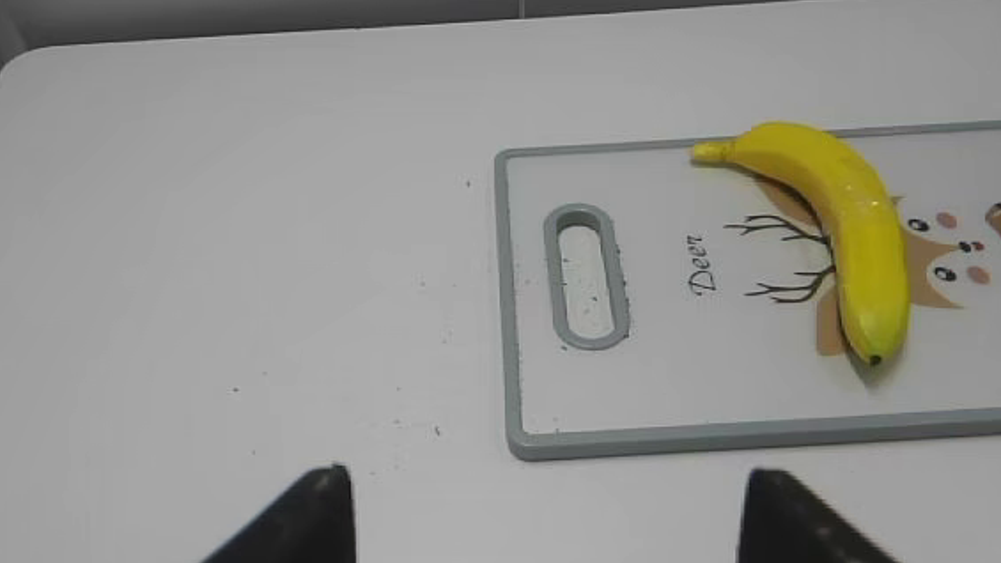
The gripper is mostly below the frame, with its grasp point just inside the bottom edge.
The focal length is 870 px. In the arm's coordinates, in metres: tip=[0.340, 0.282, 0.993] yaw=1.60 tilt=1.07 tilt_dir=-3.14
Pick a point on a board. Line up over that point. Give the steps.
Board: pixel (511, 300)
Where the gripper would land: below the image
Error right in the image ≈ -0.002 m
Error up in the image ≈ 0.264 m
Image right, in the arm's axes = (cos(yaw), sin(yaw)) = (cos(1.60), sin(1.60)) = (-0.029, 1.000)
Image up, in the arm's axes = (-sin(yaw), cos(yaw)) = (-1.000, -0.029)
Move = error right × image right + error up × image up = -0.002 × (-0.029, 1.000) + 0.264 × (-1.000, -0.029) = (-0.264, -0.010) m
Target = tip + move = (0.340, 0.282) + (-0.264, -0.010) = (0.076, 0.272) m
Length of the move = √((-0.264)² + (-0.010)²) = 0.264 m
Lined up before moving (within 0.02 m)? 0.264 ≥ 0.02, so no
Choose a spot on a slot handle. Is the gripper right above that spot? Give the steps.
Slot handle: pixel (587, 275)
Where the gripper would land: below the image
Error right in the image ≈ 0.040 m
Error up in the image ≈ 0.282 m
Image right, in the arm's axes = (cos(yaw), sin(yaw)) = (cos(1.60), sin(1.60)) = (-0.029, 1.000)
Image up, in the arm's axes = (-sin(yaw), cos(yaw)) = (-1.000, -0.029)
Move = error right × image right + error up × image up = 0.040 × (-0.029, 1.000) + 0.282 × (-1.000, -0.029) = (-0.283, 0.032) m
Target = tip + move = (0.340, 0.282) + (-0.283, 0.032) = (0.057, 0.314) m
Length of the move = √((-0.283)² + 0.032²) = 0.285 m
Lined up (within 0.02 m)? 0.285 ≥ 0.02, so no
